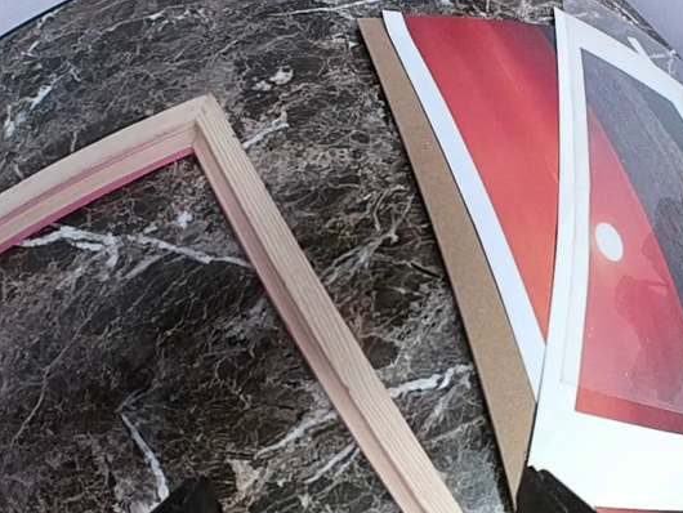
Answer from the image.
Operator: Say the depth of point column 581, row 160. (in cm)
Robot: 26.9
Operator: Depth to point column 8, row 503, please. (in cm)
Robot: 14.8
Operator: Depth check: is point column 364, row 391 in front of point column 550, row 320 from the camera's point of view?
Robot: yes
